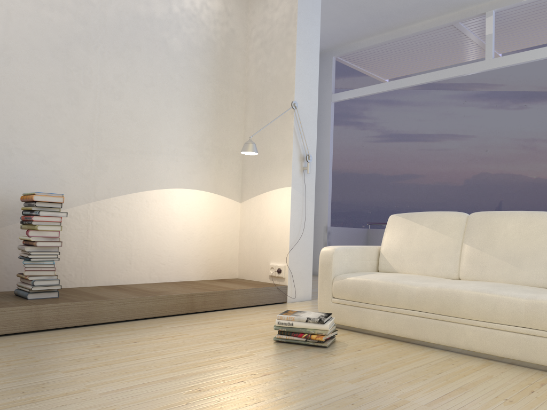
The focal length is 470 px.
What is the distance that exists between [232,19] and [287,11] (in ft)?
2.03

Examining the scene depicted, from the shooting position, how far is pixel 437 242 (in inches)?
135

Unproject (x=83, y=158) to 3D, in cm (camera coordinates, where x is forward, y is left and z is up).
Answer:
(377, 151, 37)

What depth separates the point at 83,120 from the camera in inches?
149

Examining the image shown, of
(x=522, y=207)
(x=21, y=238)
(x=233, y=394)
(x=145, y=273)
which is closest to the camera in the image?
(x=233, y=394)

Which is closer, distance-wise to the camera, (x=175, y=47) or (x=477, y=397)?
(x=477, y=397)

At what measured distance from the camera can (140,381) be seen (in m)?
2.00

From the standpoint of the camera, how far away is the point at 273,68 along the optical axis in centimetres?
474

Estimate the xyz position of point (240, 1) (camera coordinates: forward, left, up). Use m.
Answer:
(4.98, 0.35, 2.14)

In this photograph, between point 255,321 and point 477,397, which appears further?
point 255,321

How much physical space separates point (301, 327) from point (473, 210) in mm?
8851

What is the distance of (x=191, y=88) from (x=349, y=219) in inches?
269

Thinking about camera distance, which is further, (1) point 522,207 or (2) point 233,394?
(1) point 522,207

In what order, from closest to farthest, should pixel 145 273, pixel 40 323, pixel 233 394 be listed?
pixel 233 394 < pixel 40 323 < pixel 145 273

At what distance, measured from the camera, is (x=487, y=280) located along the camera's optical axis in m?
3.12

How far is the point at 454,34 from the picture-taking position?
6.61m

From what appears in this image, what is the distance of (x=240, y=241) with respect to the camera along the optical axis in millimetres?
4908

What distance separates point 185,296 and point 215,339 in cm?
83

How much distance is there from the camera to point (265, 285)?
14.1 ft

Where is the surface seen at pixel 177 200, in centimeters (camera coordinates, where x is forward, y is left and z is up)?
(439, 89, 4)

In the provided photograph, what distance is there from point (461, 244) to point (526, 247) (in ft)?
1.43

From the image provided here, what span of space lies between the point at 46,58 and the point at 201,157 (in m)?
1.57

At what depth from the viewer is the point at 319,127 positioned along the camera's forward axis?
7.62 meters
